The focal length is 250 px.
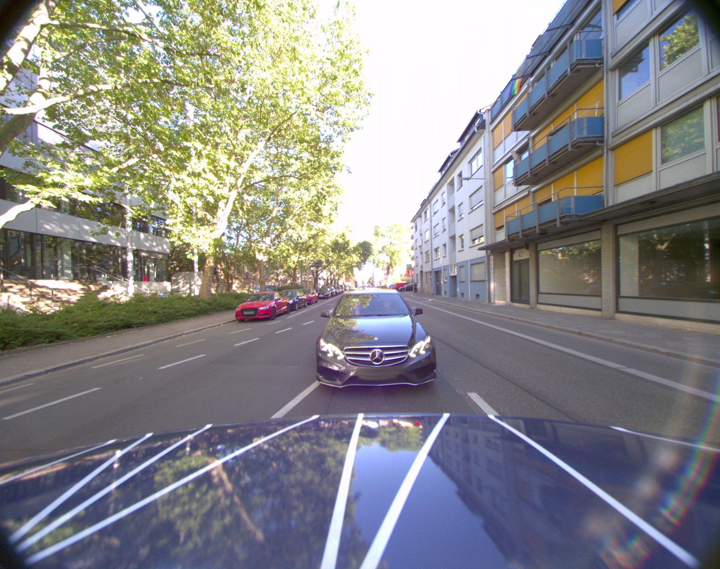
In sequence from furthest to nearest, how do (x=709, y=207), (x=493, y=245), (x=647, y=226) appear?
(x=493, y=245) > (x=647, y=226) > (x=709, y=207)

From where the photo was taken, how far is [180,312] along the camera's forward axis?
12.1 meters

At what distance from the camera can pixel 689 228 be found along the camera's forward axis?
22.3 ft

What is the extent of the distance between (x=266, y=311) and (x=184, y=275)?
32.8m

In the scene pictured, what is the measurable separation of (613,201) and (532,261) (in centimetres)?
456

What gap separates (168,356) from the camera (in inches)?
269

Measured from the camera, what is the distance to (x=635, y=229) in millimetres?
8195

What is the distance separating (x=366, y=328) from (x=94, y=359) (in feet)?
23.8

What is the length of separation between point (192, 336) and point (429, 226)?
30.6 metres

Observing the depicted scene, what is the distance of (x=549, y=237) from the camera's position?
1174 centimetres

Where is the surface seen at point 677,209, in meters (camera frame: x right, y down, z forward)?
(8.58, -2.11, 6.86)

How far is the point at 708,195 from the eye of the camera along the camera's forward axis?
6.07 meters

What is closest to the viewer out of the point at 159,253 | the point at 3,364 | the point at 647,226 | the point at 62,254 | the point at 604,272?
the point at 3,364

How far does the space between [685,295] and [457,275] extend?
523 inches

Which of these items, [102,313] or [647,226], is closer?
[647,226]

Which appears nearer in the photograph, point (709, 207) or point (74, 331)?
point (709, 207)

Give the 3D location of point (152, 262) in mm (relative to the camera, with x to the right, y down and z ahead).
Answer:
(-22149, -2618, 26786)

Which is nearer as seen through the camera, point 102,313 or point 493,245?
point 102,313

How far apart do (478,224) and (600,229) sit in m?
10.1

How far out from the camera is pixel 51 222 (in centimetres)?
1739

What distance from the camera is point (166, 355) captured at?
6.97 metres

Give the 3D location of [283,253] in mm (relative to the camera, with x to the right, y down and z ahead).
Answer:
(-9373, -4076, 30547)

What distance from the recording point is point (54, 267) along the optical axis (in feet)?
61.2
